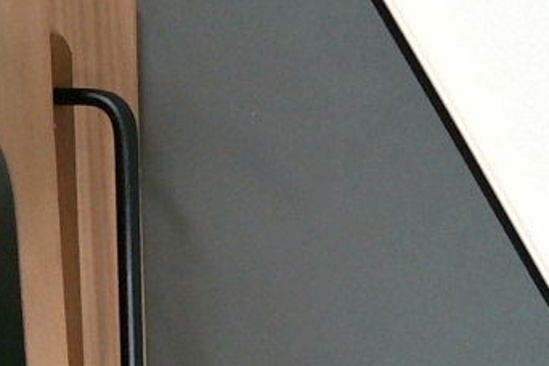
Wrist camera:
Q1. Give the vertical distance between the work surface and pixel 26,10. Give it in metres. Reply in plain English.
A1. Relative to the work surface, the height of pixel 26,10 is 0.160 m.

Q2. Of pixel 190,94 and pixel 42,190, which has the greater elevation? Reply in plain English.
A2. Of pixel 190,94 and pixel 42,190, pixel 42,190 is higher.

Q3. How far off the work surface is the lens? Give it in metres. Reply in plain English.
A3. The camera is 0.372 m above the work surface.

